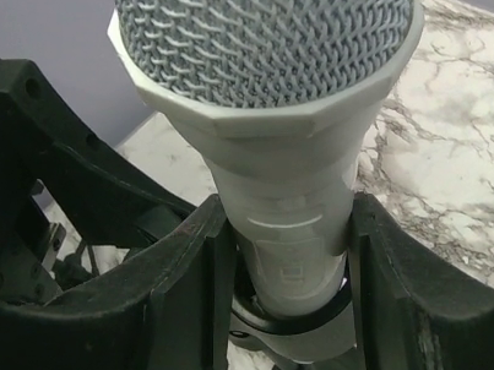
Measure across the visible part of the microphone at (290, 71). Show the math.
True size ≈ 4.3 cm
Edges: (137, 87), (408, 60)
Apparent size = √((408 − 137)² + (87 − 60)²) = 272 px
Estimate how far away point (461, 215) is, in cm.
50.9
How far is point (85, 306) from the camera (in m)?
0.066
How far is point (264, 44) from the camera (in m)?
0.067
